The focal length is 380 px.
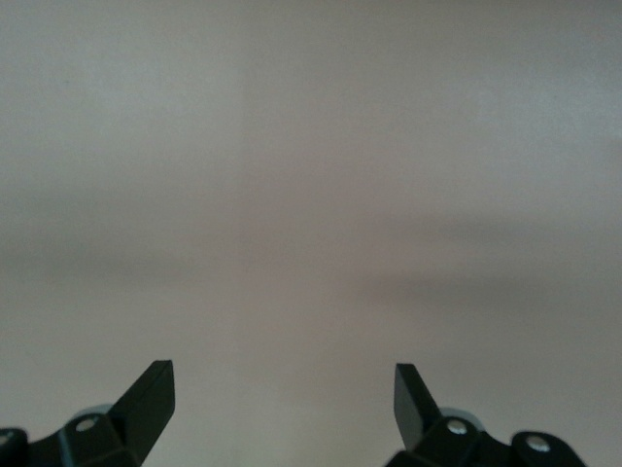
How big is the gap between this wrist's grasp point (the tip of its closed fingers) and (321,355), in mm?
397

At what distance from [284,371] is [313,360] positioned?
0.153 ft

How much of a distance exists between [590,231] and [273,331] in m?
0.45

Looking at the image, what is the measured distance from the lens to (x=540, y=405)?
1.815 feet

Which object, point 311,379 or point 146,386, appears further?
point 311,379

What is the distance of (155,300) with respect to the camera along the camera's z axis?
1.735 feet

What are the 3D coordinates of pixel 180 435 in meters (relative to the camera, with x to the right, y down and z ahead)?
(-0.208, 0.313, 0.584)

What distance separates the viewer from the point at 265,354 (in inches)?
21.48

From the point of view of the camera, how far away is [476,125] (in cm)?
46.4

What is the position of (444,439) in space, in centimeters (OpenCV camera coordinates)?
(3.5, 5.4, 9.9)

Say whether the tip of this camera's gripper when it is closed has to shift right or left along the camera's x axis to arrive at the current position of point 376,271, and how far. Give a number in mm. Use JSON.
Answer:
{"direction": "right", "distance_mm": 96}

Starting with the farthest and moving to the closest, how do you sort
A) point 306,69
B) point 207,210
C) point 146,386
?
point 207,210
point 306,69
point 146,386

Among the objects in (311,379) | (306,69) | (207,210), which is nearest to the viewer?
(306,69)

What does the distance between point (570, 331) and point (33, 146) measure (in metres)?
0.77

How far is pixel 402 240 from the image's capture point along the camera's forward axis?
1.643ft

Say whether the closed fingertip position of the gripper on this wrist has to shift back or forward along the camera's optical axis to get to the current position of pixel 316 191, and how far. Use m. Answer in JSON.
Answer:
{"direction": "forward", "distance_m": 0.323}

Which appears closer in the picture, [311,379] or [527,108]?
[527,108]

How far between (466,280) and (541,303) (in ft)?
0.37

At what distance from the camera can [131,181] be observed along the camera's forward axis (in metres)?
0.49

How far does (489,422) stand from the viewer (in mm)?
562

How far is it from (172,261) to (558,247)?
521mm

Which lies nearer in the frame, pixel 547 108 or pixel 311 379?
pixel 547 108

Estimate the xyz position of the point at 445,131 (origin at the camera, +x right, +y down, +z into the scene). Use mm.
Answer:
(165, -128, 467)

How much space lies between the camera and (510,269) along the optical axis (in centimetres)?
50.7

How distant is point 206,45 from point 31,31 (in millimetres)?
210

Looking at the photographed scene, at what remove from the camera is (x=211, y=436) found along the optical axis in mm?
583

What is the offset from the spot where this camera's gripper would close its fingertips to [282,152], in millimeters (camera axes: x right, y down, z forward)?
(-29, -164, 312)
